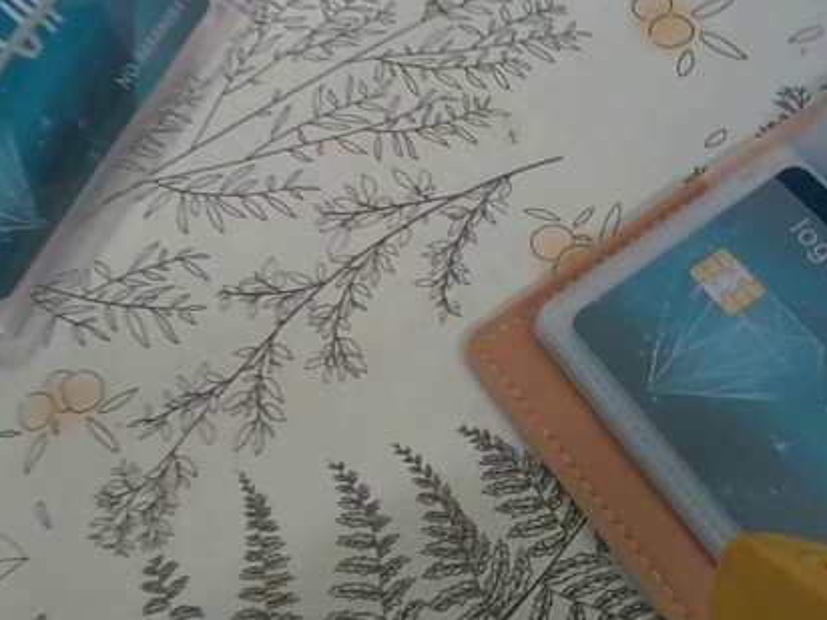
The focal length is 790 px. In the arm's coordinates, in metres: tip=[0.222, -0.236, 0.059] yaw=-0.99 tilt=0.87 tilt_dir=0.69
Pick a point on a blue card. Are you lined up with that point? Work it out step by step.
Blue card: pixel (775, 354)
Spot straight below the gripper: (370, 598)
Gap right in the image ≈ 0.073 m
Gap up in the image ≈ 0.037 m
Image right, in the arm's axes = (cos(yaw), sin(yaw)) = (cos(-0.99), sin(-0.99)) = (0.549, -0.836)
Image up, in the arm's axes = (-sin(yaw), cos(yaw)) = (0.836, 0.549)
Move = gap right * image right + gap up * image up = 0.073 * (0.549, -0.836) + 0.037 * (0.836, 0.549) = (0.071, -0.041) m
Goal = tip + move = (0.222, -0.236) + (0.071, -0.041) = (0.293, -0.277) m
Length of the move = sqrt(0.071^2 + (-0.041)^2) = 0.082 m
Lined up (within 0.02 m)? 0.082 >= 0.02, so no
